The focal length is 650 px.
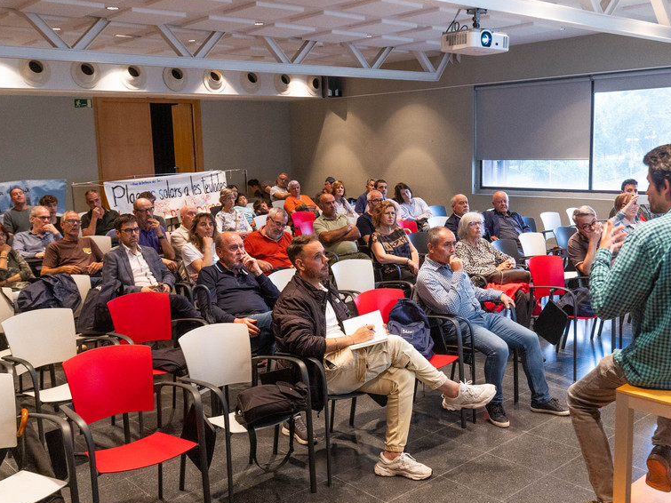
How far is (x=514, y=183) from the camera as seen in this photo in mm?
10657

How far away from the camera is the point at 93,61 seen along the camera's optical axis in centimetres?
751

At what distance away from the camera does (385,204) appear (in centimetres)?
586

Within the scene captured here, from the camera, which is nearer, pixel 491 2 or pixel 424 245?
pixel 491 2

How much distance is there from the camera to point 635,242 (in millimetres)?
2220

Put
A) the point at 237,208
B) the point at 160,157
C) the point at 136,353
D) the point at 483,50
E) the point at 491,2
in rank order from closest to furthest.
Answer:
the point at 136,353
the point at 491,2
the point at 483,50
the point at 237,208
the point at 160,157

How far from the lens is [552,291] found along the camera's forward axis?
5.21 metres

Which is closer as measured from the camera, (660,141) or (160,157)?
(660,141)

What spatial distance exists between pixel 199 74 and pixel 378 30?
380 centimetres

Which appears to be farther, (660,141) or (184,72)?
(184,72)

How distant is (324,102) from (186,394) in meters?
11.0

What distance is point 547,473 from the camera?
10.9 ft

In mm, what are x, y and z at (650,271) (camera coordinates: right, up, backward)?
(1076, -68, -2186)

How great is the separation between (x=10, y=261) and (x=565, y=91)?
7.76 m

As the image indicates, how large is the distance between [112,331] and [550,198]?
7543 millimetres

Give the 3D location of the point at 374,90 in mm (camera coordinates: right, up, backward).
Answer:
(758, 3123, -12467)

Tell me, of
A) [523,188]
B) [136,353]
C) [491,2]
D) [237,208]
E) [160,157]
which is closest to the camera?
[136,353]

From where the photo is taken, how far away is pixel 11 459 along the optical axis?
3.73m

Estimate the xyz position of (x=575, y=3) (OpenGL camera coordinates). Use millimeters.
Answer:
(2813, 2901, -7495)

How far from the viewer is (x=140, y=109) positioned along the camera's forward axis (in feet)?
41.2

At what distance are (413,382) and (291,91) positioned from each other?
9.95 m

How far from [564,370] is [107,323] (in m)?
3.32

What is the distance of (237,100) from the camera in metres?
13.5
